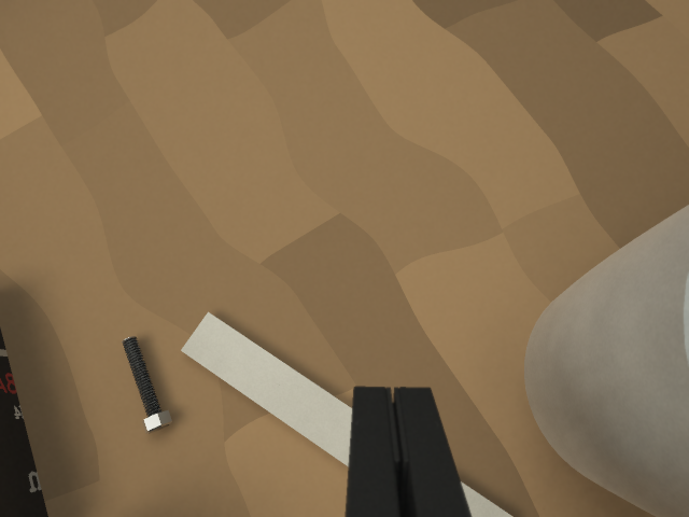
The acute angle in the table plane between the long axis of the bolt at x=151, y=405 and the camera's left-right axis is 66 degrees.
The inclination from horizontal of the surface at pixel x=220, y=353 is 0 degrees.
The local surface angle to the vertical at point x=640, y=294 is 1 degree.
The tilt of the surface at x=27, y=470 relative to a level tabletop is 90 degrees.
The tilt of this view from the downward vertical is 15 degrees.
